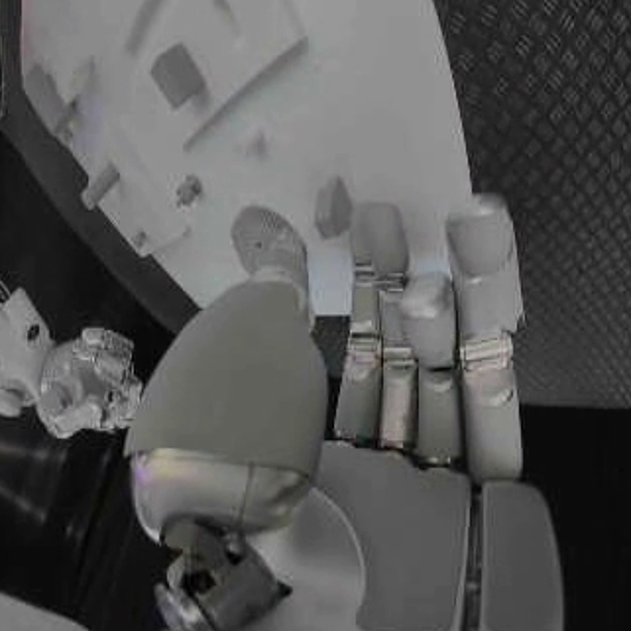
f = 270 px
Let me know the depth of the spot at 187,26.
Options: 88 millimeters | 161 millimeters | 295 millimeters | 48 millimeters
88 millimeters

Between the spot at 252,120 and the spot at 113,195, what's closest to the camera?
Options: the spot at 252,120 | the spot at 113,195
the spot at 252,120

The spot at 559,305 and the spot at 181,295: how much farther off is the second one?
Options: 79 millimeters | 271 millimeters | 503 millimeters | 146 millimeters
271 millimeters

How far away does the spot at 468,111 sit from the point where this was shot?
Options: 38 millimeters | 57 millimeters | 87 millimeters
87 millimeters

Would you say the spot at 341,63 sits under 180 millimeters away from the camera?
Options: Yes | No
Yes

